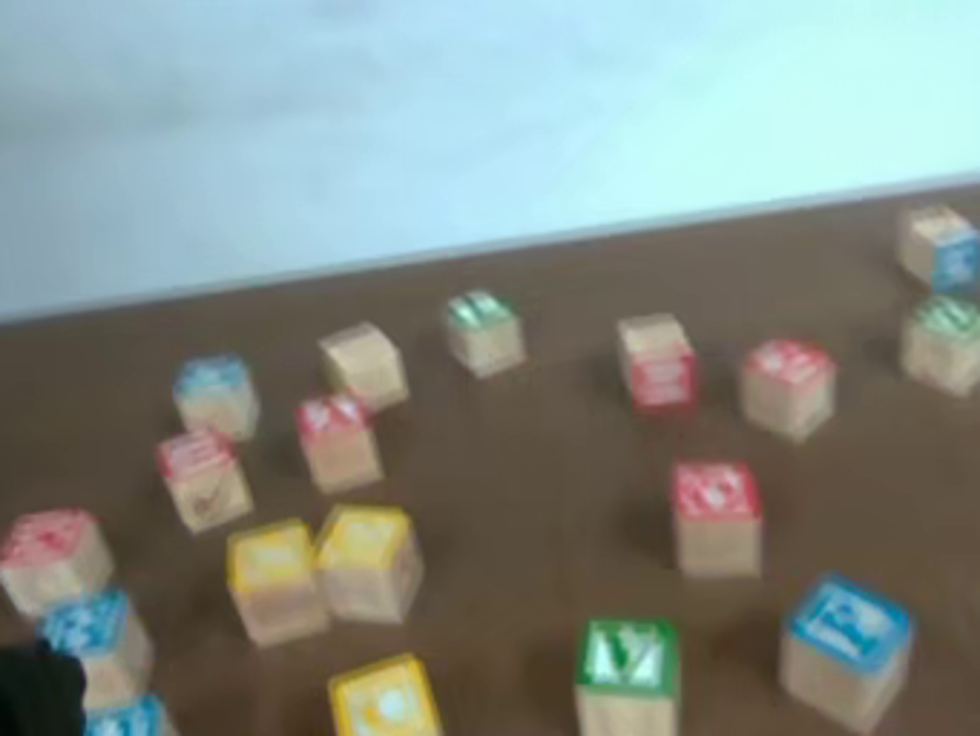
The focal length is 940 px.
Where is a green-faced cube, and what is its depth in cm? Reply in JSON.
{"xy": [627, 651], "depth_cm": 31.0}
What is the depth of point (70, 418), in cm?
51.9
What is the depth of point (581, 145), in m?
0.614
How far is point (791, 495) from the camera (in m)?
0.410
